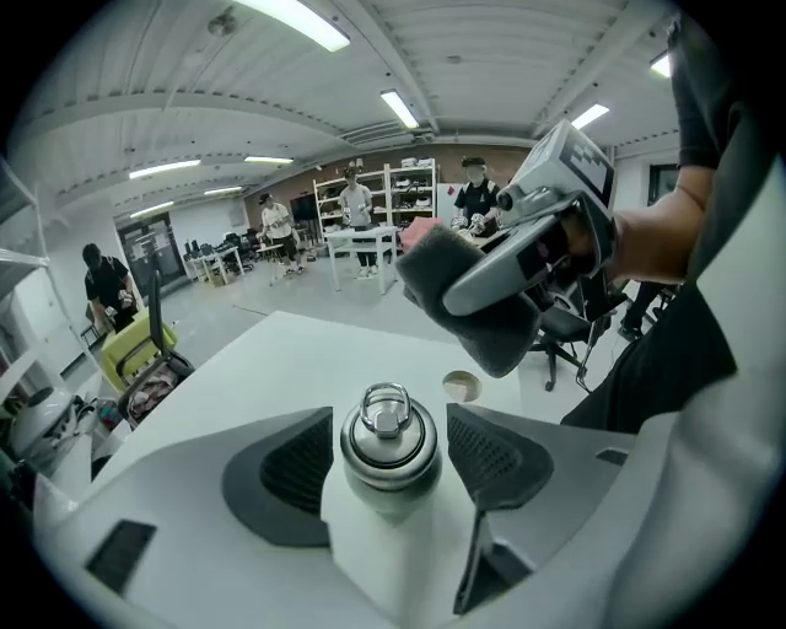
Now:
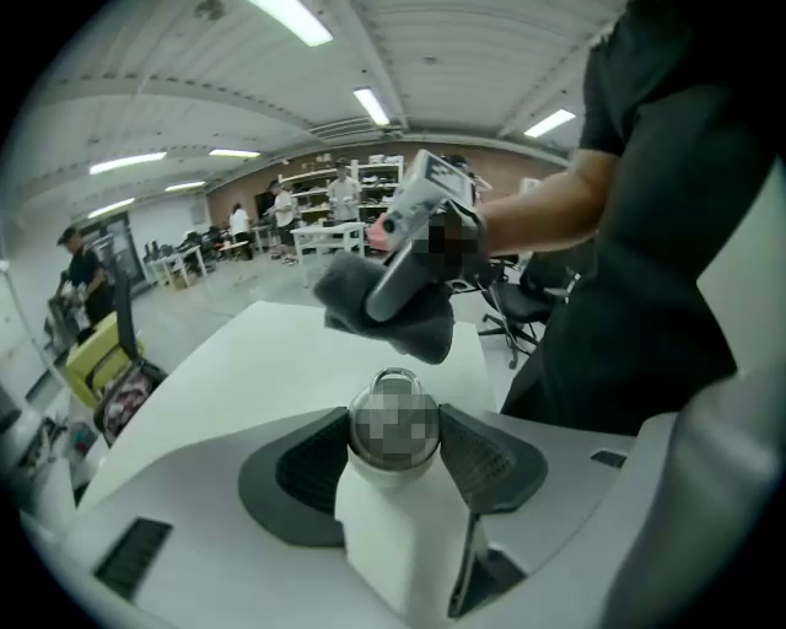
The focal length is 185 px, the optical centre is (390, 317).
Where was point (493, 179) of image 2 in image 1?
hidden
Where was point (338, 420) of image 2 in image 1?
on the gripper
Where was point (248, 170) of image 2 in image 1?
[283, 175]
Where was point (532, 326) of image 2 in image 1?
[573, 345]
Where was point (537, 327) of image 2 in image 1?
[579, 346]
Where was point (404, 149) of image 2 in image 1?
[436, 151]
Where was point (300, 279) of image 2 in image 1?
[332, 282]
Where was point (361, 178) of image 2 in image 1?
[394, 182]
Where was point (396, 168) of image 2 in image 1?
[429, 172]
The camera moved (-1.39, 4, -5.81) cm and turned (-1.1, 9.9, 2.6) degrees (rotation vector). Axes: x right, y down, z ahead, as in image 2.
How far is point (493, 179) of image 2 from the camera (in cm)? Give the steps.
Same point in image 1: hidden, so can't triangulate
Estimated depth ≈ 311.9 cm
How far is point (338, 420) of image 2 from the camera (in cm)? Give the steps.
Same point in image 1: it moves with the camera, so can't triangulate
Estimated depth ≈ 8.0 cm
